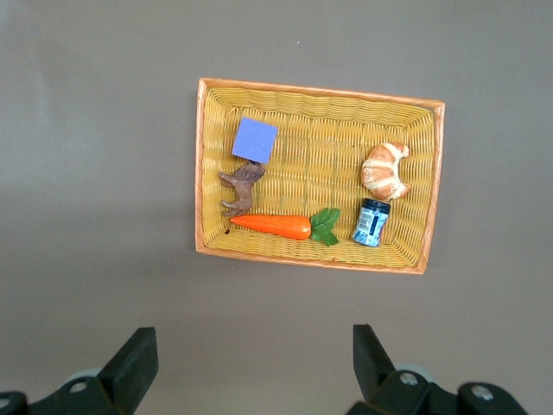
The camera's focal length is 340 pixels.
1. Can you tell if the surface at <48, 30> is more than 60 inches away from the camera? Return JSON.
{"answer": false}
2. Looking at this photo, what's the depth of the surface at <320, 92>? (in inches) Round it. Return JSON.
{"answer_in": 20}
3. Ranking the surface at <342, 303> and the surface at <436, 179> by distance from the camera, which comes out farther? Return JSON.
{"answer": "surface at <342, 303>"}
